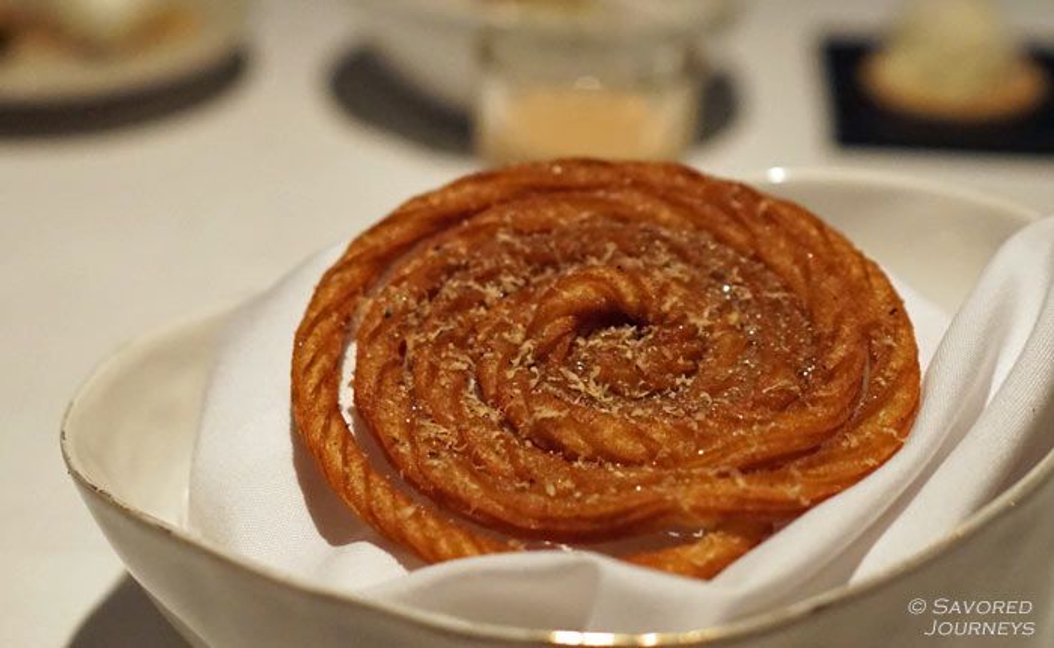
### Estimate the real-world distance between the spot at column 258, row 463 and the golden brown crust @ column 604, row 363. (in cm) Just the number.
7.5

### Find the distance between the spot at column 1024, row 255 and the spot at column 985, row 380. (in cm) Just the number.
3.6

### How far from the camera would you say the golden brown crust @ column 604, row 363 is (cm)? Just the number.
37.8

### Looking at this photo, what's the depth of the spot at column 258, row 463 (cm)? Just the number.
38.1

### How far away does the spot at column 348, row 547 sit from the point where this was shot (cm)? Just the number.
36.2

